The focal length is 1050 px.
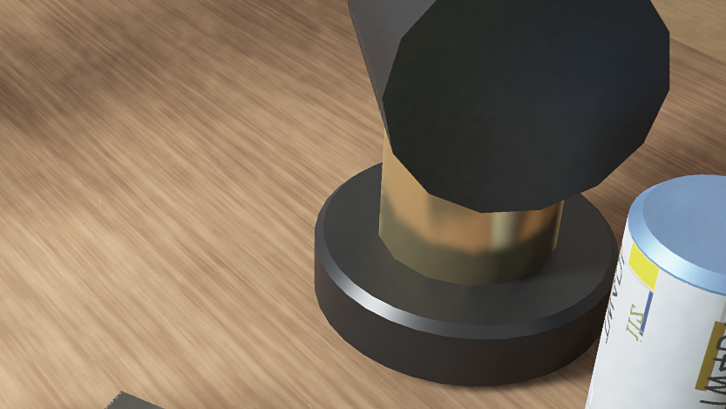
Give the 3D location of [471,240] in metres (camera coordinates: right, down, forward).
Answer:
(0.045, 0.015, 0.438)

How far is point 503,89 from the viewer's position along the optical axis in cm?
37.6

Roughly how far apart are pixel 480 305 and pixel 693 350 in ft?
0.39

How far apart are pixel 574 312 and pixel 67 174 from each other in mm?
287

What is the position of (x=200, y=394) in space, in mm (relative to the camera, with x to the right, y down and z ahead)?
(-68, 80, 443)

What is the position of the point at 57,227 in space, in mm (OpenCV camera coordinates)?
(-154, 11, 534)

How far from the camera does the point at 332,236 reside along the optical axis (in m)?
0.48

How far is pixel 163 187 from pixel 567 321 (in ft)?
0.78

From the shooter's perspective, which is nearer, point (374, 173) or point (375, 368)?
point (375, 368)

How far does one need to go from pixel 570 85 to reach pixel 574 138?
0.077ft

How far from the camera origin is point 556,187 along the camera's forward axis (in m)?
0.41

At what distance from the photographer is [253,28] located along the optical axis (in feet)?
2.38

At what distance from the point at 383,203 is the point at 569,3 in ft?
0.46

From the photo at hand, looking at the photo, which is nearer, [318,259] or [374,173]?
[318,259]

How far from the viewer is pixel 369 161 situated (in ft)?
1.95

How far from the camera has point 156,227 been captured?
53.7cm

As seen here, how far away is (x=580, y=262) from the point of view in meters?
0.47

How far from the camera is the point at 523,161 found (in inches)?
15.61

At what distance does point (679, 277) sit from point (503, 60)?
0.10 metres

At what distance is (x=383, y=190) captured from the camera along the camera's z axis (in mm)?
463
